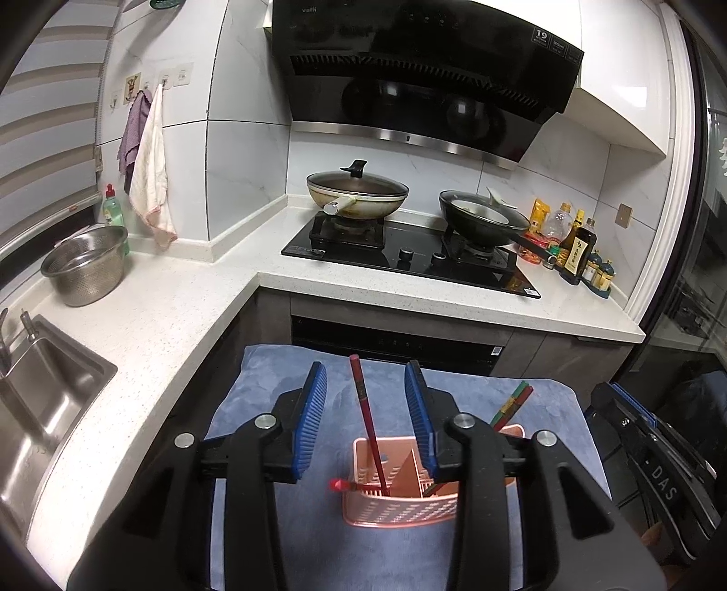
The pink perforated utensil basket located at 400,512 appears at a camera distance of 0.215m.
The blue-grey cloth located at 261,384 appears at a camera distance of 0.427m.
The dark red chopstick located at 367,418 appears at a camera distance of 0.221m.
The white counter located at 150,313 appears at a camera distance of 0.434m.
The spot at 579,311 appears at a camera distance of 0.696m.
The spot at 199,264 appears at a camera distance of 0.618m.
